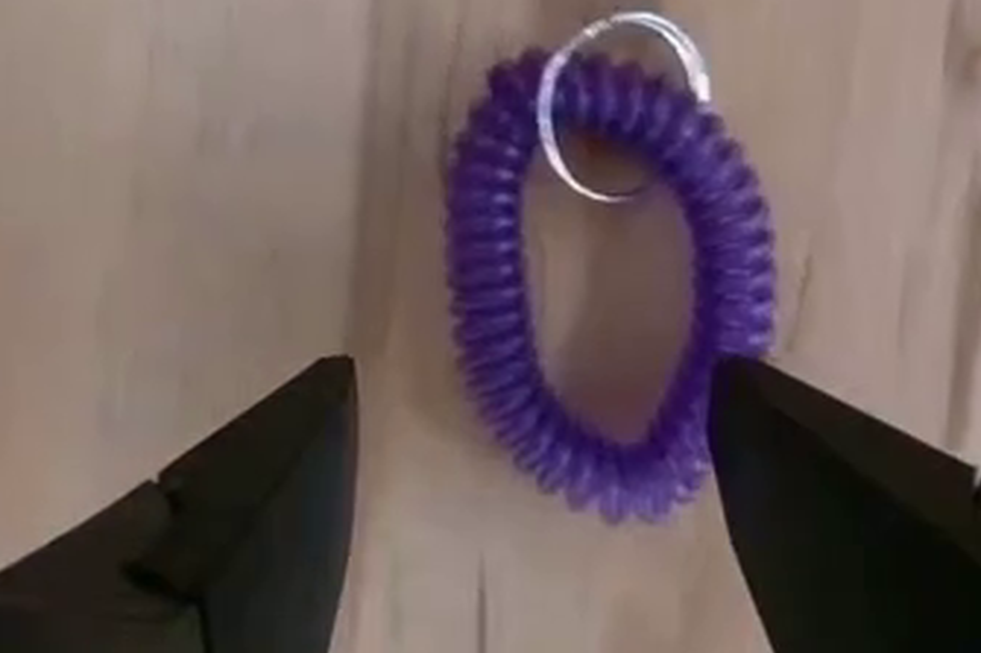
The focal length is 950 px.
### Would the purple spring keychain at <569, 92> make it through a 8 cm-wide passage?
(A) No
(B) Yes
B

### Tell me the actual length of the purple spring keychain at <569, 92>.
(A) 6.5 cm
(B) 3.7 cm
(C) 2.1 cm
A

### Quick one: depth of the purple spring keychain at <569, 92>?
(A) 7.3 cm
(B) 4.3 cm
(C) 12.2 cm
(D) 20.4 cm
C

